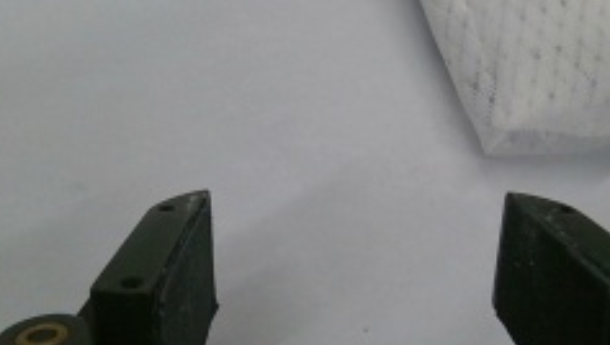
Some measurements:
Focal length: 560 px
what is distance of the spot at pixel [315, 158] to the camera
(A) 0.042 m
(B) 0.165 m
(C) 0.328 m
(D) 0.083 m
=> B
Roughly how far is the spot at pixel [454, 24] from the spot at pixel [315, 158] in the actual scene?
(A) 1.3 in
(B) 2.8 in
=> B
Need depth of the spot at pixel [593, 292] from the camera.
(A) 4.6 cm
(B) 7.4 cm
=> B
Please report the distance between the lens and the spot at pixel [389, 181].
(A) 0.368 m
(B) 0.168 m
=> B
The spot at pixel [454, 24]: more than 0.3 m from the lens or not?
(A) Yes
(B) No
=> B
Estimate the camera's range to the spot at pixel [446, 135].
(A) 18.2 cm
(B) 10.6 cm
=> A
